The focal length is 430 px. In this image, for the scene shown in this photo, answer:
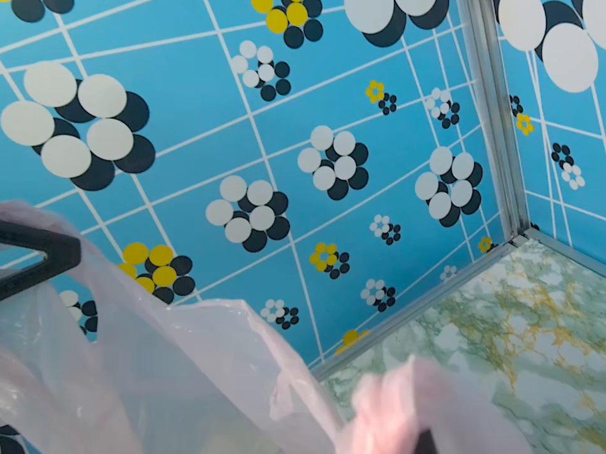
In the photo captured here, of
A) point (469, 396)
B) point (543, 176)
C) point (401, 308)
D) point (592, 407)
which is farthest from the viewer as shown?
point (401, 308)

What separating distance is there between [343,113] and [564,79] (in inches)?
12.63

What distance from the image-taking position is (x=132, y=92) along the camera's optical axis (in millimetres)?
549

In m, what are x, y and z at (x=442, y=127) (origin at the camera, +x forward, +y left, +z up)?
(0.672, -0.238, 0.158)

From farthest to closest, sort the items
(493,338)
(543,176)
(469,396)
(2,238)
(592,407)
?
(543,176) > (493,338) > (592,407) > (2,238) > (469,396)

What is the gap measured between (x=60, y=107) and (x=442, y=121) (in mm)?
524

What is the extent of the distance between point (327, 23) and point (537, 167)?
41.5 centimetres

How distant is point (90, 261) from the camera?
0.289m

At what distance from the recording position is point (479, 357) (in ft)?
1.843

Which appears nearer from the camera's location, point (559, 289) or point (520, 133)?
point (559, 289)

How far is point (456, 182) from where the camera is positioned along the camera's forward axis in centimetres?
71.6

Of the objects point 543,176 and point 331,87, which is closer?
point 331,87

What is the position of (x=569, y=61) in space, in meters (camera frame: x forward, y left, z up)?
(0.499, -0.362, 0.211)

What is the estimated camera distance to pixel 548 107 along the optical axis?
571mm

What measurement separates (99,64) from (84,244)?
32.2 cm

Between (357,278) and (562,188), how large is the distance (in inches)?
14.49

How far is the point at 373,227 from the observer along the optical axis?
702 millimetres

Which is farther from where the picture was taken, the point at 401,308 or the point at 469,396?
the point at 401,308

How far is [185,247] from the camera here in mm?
632

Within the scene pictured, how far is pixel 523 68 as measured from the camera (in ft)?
1.916

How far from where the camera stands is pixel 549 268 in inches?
24.53

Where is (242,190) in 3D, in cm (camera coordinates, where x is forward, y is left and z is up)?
(62.4, 7.8, 5.2)

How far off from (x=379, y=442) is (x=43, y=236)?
25.4 cm
